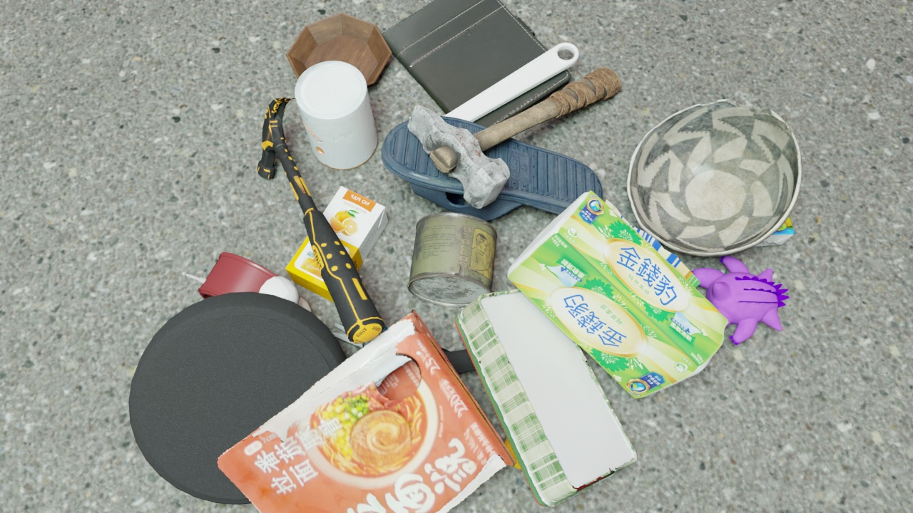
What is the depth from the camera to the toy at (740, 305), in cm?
70.5
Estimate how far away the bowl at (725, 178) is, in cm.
73.4
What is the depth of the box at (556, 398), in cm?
64.7
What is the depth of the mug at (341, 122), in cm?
76.5
